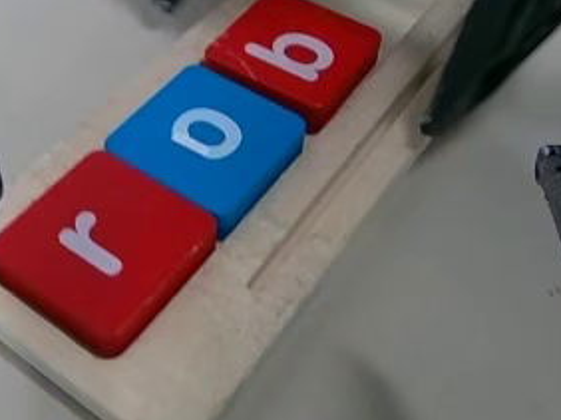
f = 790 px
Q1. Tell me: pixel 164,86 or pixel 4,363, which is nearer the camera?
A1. pixel 4,363

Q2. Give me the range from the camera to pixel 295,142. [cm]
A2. Roughly 15.6 cm from the viewpoint.

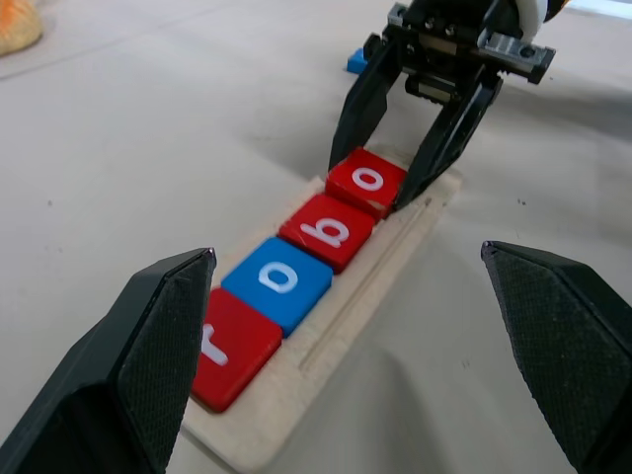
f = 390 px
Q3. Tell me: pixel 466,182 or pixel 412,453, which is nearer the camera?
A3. pixel 412,453

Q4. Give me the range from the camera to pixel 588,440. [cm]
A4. Roughly 6.5 cm from the viewpoint.

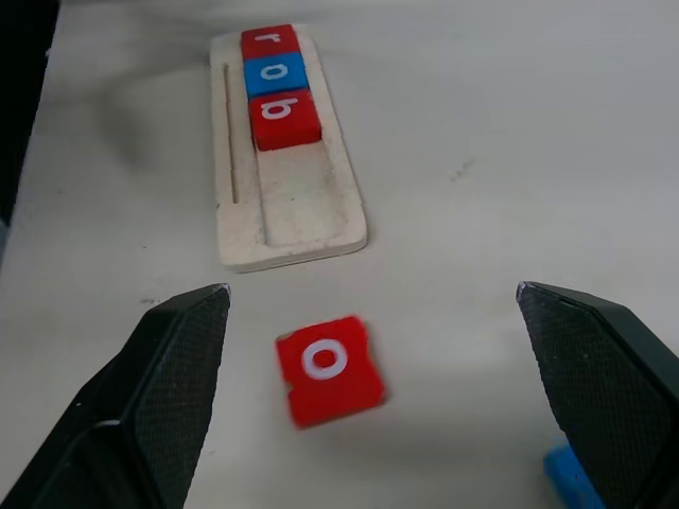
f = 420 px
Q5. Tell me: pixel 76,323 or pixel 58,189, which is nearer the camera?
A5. pixel 76,323

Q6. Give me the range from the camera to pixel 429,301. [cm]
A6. Roughly 15.7 cm from the viewpoint.

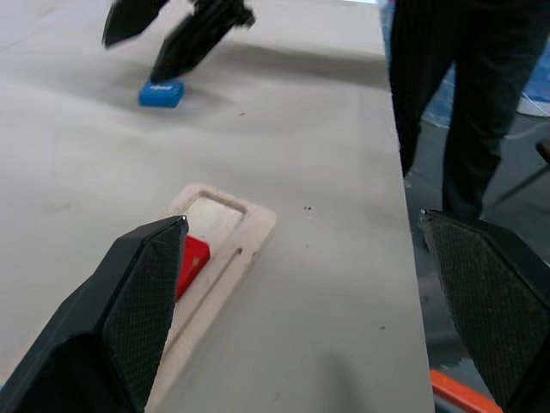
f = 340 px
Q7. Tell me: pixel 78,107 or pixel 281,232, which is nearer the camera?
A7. pixel 281,232

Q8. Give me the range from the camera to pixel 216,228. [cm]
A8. Roughly 18.2 cm from the viewpoint.

